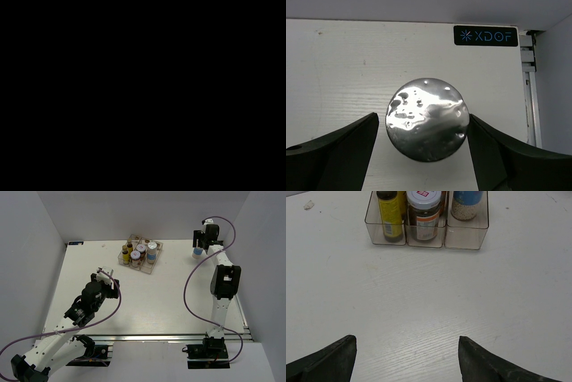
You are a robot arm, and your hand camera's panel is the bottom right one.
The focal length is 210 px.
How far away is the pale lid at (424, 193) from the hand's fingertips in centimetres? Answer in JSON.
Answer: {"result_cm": 33}
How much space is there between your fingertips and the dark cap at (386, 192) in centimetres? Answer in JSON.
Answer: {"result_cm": 31}
